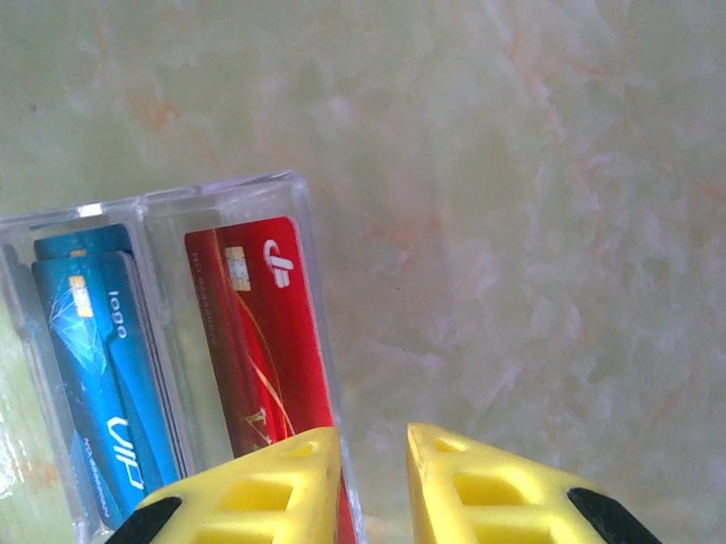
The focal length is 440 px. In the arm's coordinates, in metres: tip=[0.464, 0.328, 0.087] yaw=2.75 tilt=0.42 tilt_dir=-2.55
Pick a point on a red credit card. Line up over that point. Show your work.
Red credit card: at (266, 340)
Where the gripper would land: (327, 359)
Offset right in the picture ≈ -0.020 m
Offset up in the picture ≈ 0.021 m
Picture right, in the arm's axes = (cos(yaw), sin(yaw)) = (cos(2.75), sin(2.75)) = (-0.924, 0.382)
Picture up, in the arm's axes = (-sin(yaw), cos(yaw)) = (-0.382, -0.924)
Move = offset right * picture right + offset up * picture up = -0.020 * (-0.924, 0.382) + 0.021 * (-0.382, -0.924) = (0.010, -0.027) m
New position = tip + move = (0.464, 0.328) + (0.010, -0.027) = (0.474, 0.301) m
Distance to move = sqrt(0.010^2 + (-0.027)^2) = 0.029 m
Lined up already (within 0.02 m)? 0.029 >= 0.02, so no
